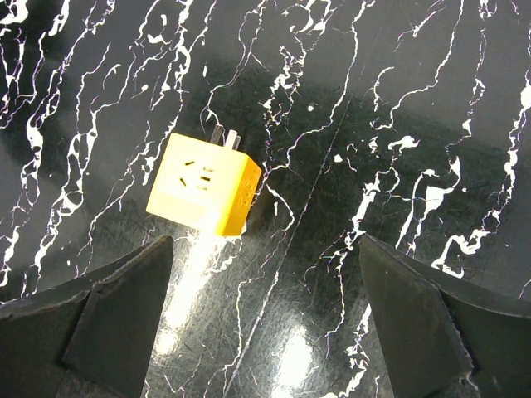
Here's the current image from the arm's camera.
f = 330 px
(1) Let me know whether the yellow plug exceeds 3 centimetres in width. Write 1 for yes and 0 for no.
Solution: 1
